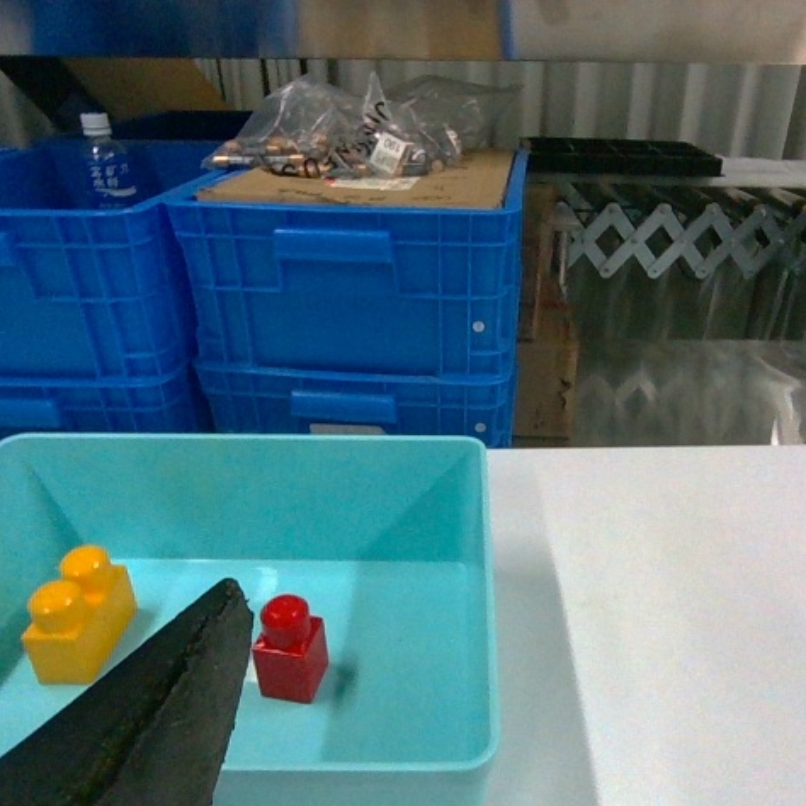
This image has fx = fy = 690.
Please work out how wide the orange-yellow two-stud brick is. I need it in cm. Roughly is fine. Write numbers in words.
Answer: Six centimetres
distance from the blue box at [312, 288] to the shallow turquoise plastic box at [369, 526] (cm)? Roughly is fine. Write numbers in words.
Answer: Twenty-six centimetres
